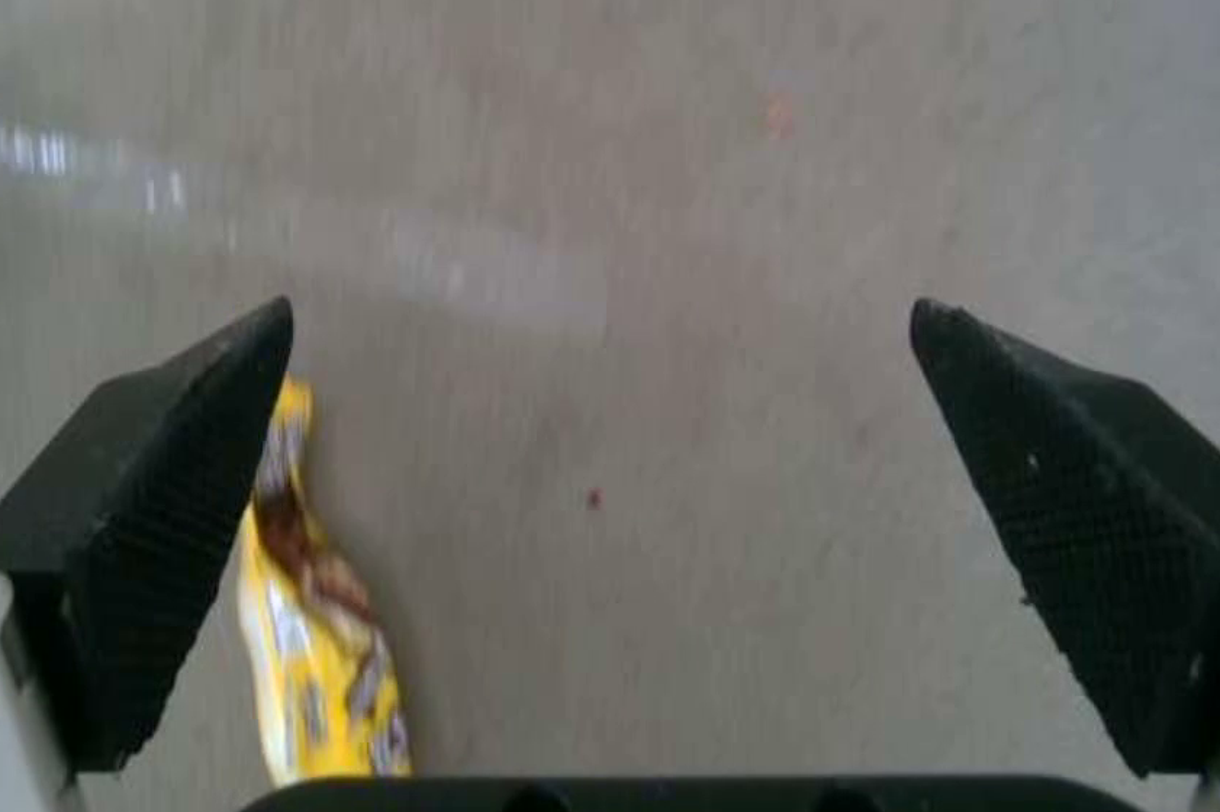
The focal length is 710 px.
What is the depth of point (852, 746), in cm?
35.4
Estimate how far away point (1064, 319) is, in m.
0.43
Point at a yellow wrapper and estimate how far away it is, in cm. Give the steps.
Position in the image: (331, 721)
Edges: (238, 595), (354, 575)
Size in pixels = √((354 − 238)² + (595 − 575)²) = 118 px
Physical size ≈ 5.8 cm
Depth = focal length × physical size ÷ size in pixels = 710 × 5.8 ÷ 118 = 34.9 cm
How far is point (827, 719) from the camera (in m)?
0.36
